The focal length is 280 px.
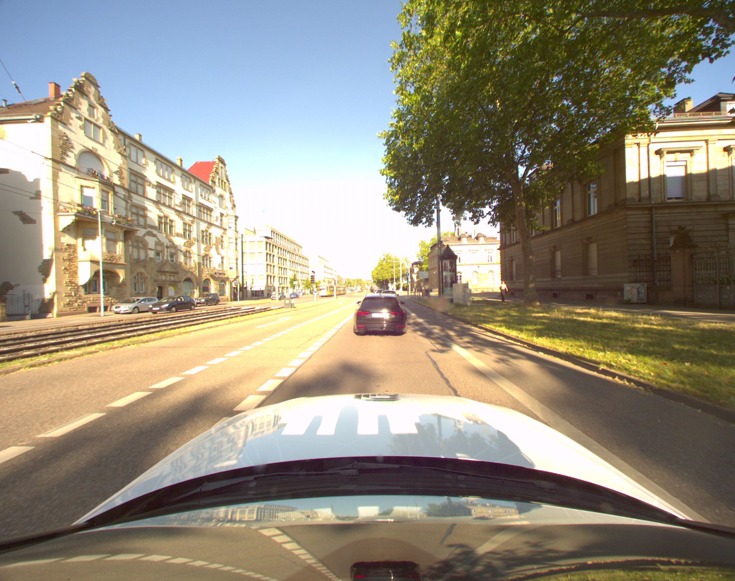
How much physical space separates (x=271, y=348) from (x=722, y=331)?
1093cm

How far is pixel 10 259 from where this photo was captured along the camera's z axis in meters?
22.3

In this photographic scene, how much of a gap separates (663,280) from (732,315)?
24.1 ft

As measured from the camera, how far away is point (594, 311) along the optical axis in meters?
11.5

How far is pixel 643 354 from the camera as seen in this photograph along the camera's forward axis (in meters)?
5.24

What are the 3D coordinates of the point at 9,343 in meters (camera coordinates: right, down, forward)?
(-12.18, 1.82, 9.21)

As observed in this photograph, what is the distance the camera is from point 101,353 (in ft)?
22.3

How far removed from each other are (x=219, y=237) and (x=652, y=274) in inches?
2044

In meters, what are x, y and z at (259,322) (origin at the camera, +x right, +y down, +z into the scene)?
(-5.52, 1.61, 13.41)

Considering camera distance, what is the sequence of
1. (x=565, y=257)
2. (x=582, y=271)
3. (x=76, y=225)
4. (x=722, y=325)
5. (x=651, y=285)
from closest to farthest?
(x=722, y=325) < (x=651, y=285) < (x=582, y=271) < (x=565, y=257) < (x=76, y=225)

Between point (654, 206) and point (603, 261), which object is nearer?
point (654, 206)

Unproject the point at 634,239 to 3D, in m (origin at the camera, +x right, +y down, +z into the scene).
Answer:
(14.45, -2.71, 15.16)

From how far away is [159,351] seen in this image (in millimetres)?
6981

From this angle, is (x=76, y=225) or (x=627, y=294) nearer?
(x=627, y=294)

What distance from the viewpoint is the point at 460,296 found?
2074 centimetres

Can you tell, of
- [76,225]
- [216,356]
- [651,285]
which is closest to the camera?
[216,356]

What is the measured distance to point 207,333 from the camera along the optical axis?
9984 millimetres

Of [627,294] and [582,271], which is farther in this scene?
[582,271]

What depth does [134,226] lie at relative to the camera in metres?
29.9

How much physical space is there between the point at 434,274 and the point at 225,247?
46.4 metres

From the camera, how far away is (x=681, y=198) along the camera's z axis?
1549 centimetres

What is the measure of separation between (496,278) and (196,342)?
58.8 metres

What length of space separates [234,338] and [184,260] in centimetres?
3627
